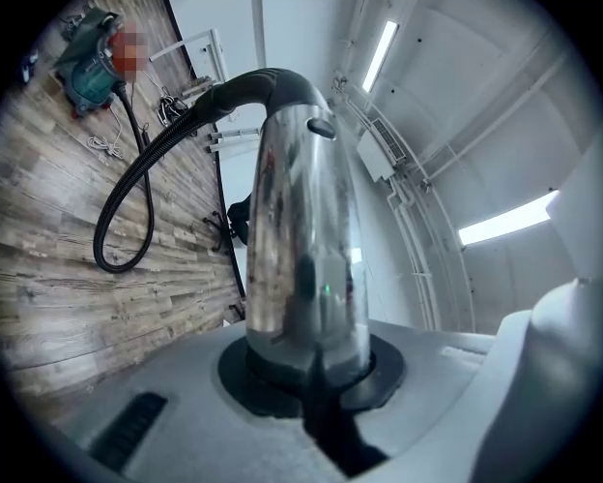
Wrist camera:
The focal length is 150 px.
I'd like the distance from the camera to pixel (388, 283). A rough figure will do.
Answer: 232 centimetres
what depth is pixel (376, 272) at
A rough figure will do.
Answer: 234 centimetres
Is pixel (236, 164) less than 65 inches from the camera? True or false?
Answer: false
